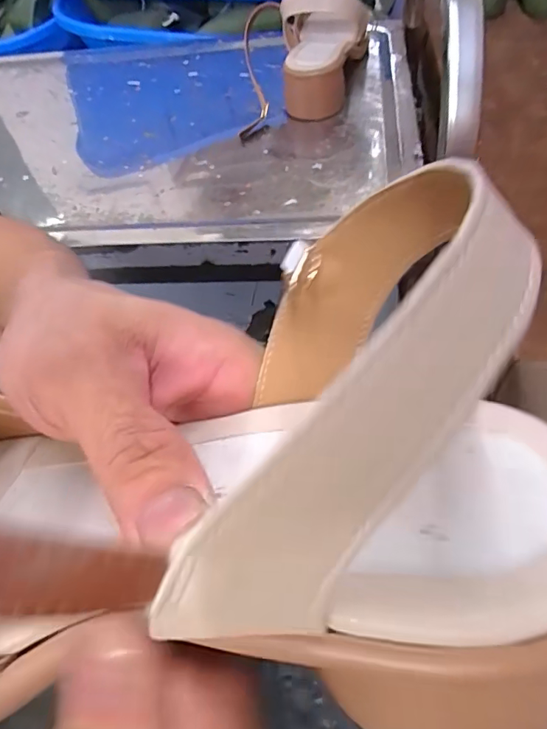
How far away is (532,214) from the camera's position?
43.0 centimetres

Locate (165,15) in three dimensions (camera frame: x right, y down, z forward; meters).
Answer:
(-0.186, -0.605, 0.775)

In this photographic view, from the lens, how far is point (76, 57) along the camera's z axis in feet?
2.315

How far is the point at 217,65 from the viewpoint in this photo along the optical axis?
0.624 meters

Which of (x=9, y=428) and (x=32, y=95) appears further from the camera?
(x=32, y=95)

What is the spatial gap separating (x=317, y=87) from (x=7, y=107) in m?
0.442

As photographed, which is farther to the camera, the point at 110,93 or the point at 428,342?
the point at 110,93

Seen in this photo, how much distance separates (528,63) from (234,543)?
2.470 feet

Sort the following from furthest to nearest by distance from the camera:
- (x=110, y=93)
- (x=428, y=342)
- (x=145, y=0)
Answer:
(x=145, y=0), (x=110, y=93), (x=428, y=342)

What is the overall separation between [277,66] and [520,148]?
1.071 ft

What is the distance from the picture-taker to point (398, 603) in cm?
8.6

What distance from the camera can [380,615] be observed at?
86mm

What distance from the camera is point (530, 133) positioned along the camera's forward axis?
1.637 feet

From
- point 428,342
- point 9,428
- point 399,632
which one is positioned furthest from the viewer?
point 9,428

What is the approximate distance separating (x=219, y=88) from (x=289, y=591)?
0.648 meters

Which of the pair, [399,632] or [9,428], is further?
[9,428]

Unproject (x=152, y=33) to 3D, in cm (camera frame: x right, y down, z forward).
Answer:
(-18.4, -50.6, 68.5)

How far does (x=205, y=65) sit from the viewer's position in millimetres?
638

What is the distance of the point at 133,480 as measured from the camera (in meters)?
0.113

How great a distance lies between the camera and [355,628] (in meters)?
0.087

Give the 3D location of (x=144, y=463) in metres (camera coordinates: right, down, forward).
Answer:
(-0.030, 0.023, 0.113)
